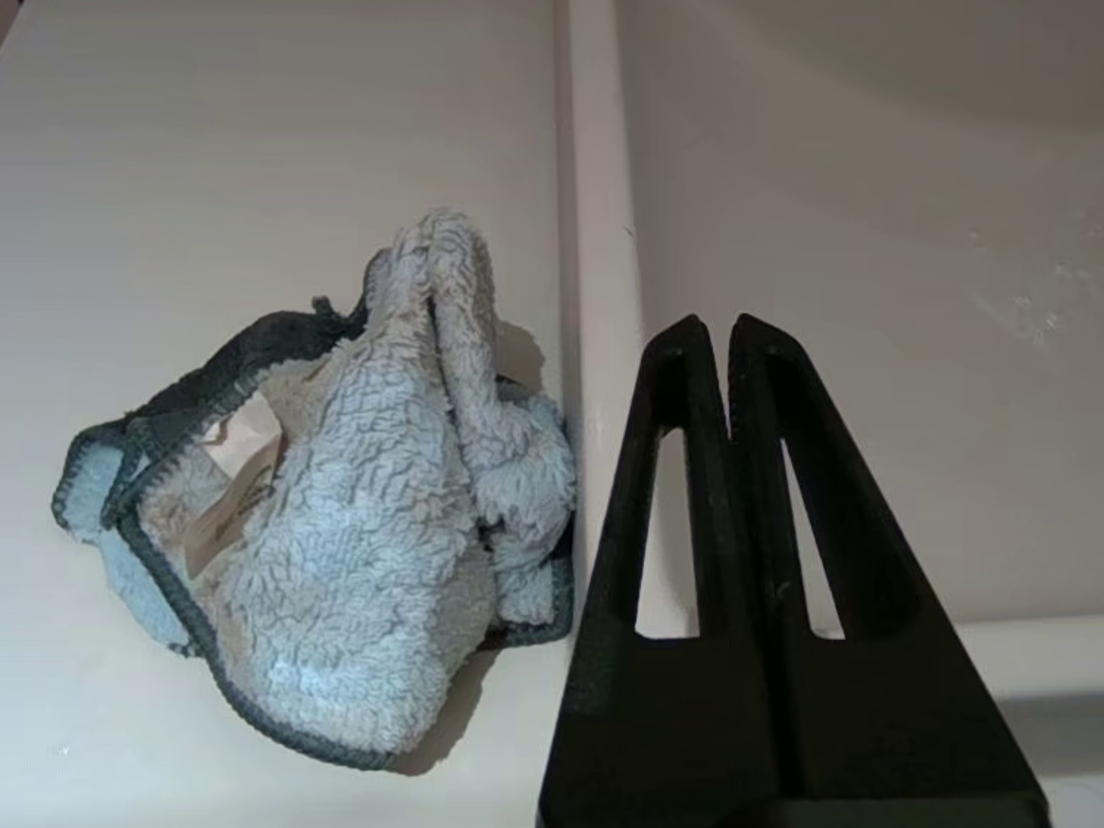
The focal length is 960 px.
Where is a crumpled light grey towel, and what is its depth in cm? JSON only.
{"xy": [340, 496], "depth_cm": 19.1}
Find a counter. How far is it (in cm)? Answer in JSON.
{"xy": [209, 113], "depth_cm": 37.9}
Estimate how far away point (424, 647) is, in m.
0.198
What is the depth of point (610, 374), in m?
0.217
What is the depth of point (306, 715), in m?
0.194
